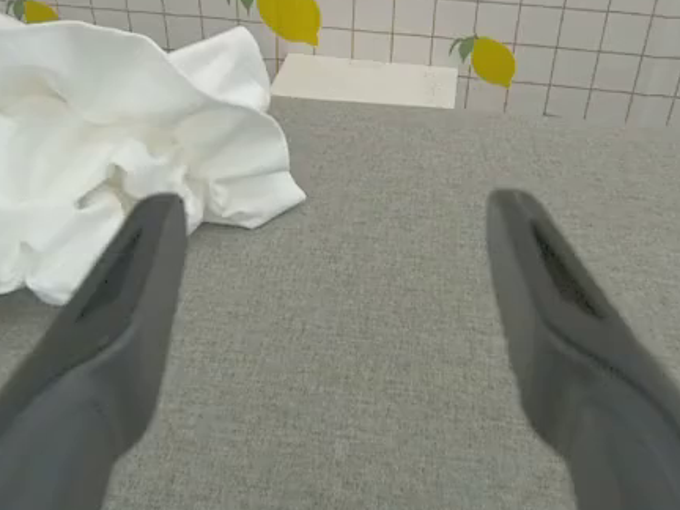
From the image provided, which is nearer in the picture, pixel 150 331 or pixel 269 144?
pixel 150 331

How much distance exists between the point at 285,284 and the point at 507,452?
0.108 metres

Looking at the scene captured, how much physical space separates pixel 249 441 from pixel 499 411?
8.3 centimetres

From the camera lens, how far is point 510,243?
0.336 ft

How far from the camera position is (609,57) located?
894 millimetres

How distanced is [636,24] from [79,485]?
2.994ft

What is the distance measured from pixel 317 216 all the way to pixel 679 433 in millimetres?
276

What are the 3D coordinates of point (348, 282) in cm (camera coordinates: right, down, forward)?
(0.3, 1.0, 31.2)

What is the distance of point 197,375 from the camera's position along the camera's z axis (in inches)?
10.83

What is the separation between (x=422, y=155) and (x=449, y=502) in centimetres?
19.6

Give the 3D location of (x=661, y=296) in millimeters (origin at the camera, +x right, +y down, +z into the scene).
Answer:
(124, 15, 306)

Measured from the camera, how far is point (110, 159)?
291mm

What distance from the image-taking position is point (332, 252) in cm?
32.6

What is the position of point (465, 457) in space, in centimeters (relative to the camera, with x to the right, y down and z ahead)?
(3.9, 6.3, 25.2)

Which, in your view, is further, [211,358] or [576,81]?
[576,81]

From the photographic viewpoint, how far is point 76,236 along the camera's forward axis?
0.929 feet

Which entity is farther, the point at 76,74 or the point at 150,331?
the point at 76,74

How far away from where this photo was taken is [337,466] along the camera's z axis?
24.9cm

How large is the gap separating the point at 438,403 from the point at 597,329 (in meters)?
0.185

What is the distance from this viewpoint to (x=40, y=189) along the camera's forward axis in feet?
0.939

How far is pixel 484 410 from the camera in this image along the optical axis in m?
0.266

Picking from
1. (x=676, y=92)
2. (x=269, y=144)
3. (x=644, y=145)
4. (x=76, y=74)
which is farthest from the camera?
(x=676, y=92)

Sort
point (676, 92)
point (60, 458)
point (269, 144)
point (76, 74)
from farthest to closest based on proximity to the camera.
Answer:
point (676, 92)
point (269, 144)
point (76, 74)
point (60, 458)
